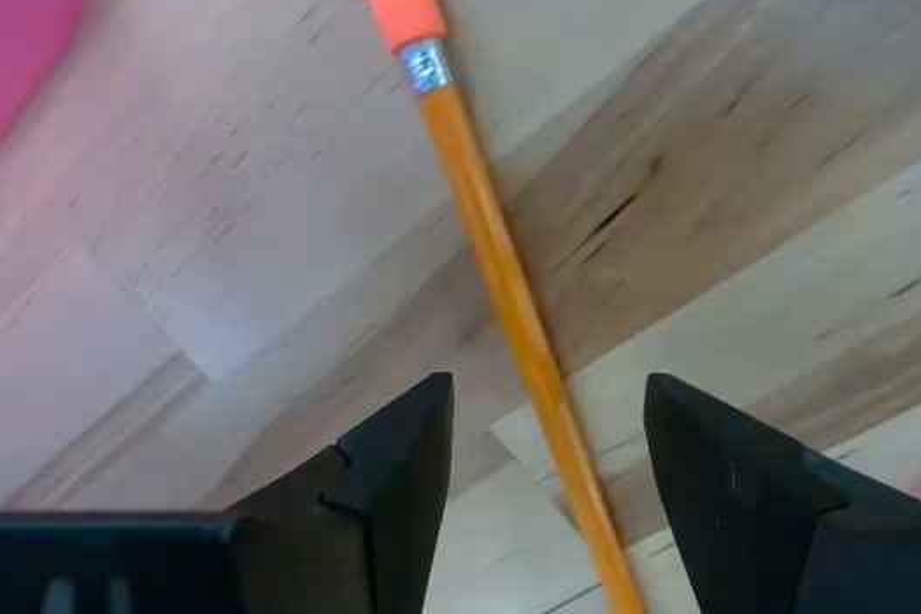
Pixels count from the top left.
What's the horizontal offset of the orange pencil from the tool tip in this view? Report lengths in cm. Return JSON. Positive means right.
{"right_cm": -1.0}
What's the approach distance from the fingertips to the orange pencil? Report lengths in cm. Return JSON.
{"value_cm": 1.0}
